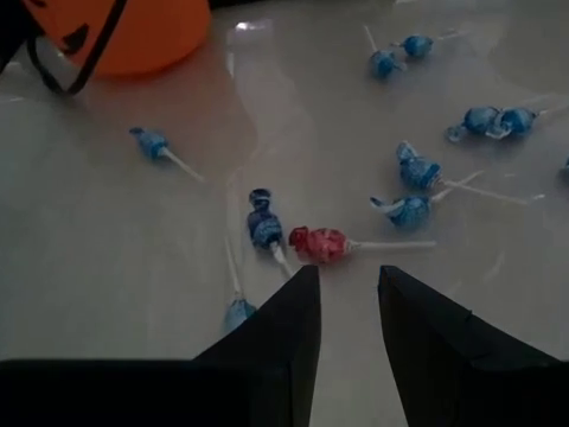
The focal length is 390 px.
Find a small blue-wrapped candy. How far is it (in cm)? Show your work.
Pixel: (420, 170)
Edges: (397, 157), (436, 183)
Apparent span = √((436 - 397)² + (183 - 157)²) = 47 px
Physical span ≈ 3.1 cm
Distance from the camera = focal length · physical span / apparent span = 390 · 3.1 / 47 = 25.7 cm
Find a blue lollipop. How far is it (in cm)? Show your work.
Pixel: (263, 224)
Edges: (250, 238), (281, 230)
Apparent span = √((281 - 250)² + (238 - 230)²) = 32 px
Physical span ≈ 1.9 cm
Distance from the camera = focal length · physical span / apparent span = 390 · 1.9 / 32 = 23.2 cm
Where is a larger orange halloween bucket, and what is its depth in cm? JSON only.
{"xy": [159, 33], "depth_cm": 34.2}
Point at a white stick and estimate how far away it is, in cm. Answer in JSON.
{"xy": [187, 170], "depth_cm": 27.5}
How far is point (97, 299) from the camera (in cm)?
22.3
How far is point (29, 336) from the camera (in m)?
0.213
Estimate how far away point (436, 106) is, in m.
0.306
